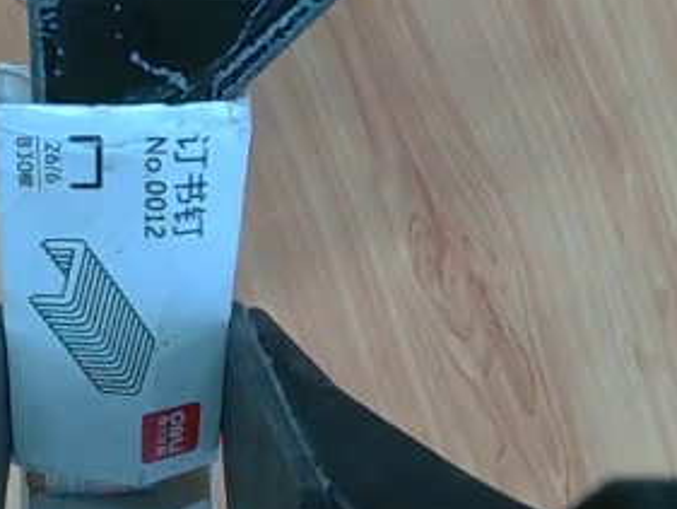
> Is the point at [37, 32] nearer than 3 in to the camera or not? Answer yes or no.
No
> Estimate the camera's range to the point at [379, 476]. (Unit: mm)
87 mm
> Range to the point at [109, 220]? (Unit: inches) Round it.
5 in
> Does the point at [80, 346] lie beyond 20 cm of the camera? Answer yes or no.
No
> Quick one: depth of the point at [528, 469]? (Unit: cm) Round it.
39 cm
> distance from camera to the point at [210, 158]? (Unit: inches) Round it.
5 in
